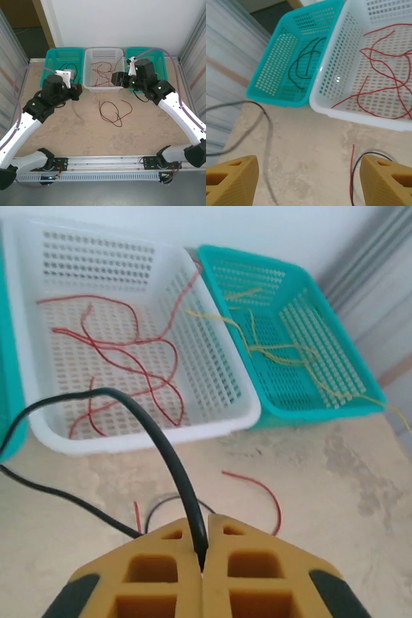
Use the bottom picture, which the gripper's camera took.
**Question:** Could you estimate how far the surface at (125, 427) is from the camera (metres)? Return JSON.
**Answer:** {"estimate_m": 0.440}

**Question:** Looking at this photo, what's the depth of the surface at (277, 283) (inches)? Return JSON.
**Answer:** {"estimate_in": 27.1}

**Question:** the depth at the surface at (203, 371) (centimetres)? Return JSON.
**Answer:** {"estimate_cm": 49.3}

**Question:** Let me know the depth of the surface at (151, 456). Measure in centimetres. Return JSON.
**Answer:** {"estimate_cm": 44.2}

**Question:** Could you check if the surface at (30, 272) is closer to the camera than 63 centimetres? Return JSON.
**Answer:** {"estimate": true}

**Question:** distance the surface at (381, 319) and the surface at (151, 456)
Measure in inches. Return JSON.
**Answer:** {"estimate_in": 25.3}

